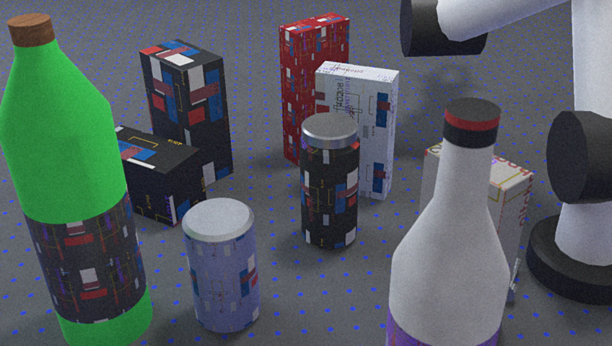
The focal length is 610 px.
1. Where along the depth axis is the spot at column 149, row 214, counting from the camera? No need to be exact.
30 inches
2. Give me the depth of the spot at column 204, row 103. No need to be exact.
30 inches
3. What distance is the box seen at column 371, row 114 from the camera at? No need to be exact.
29 inches
